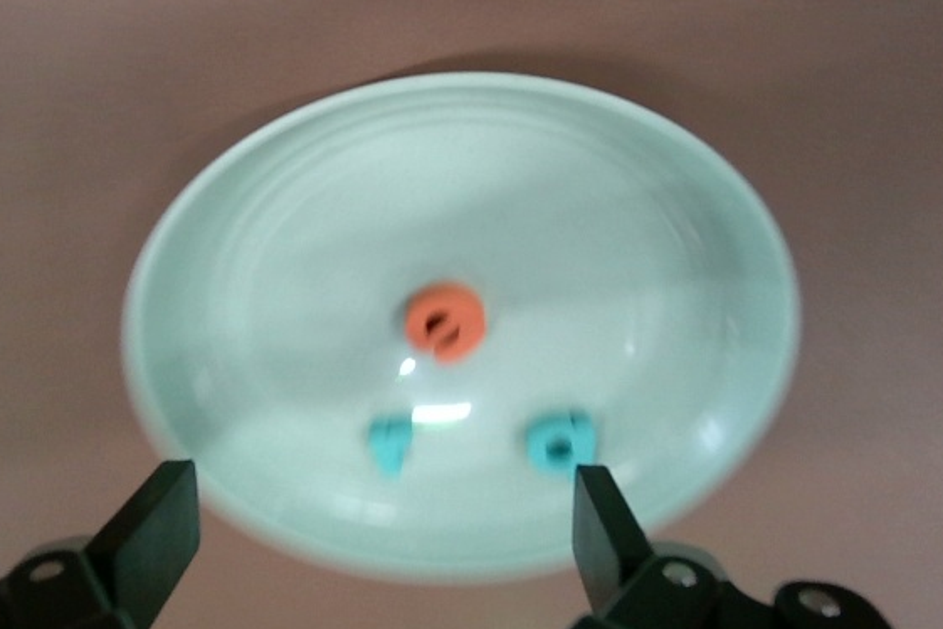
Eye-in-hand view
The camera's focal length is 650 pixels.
Input: How wide must the gripper open to fit around the green plate? Give it in centimetres.
Output: 19.4
